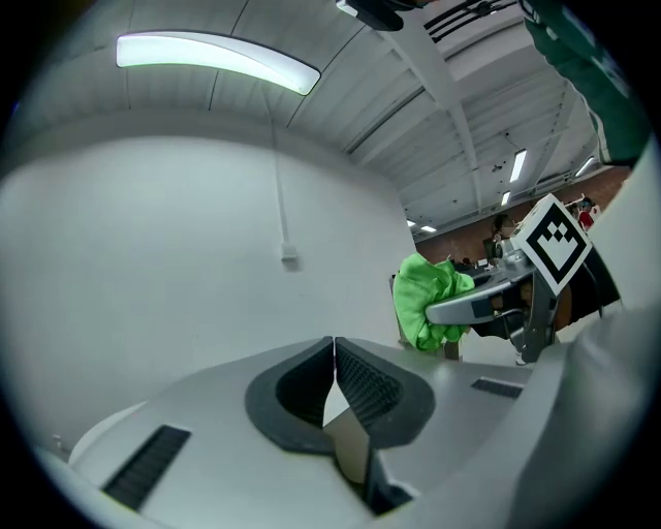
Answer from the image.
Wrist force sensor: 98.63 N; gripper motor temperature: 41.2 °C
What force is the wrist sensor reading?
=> The wrist force sensor reads 98.63 N.
By how much does the camera's distance to the spot at [423, 187] exceed its distance to the spot at [381, 263]?
=> ~1.23 metres
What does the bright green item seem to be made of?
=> Soft fabric
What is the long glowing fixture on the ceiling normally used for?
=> It is normally used to light up the room.
Camera distance of the cloth at [423, 300]?
=> ~0.19 metres
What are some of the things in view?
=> Gripper jaws, green cloth, patterned marker, wall, ceiling lights
distance camera the spot at [375, 258]
=> ~1.36 metres
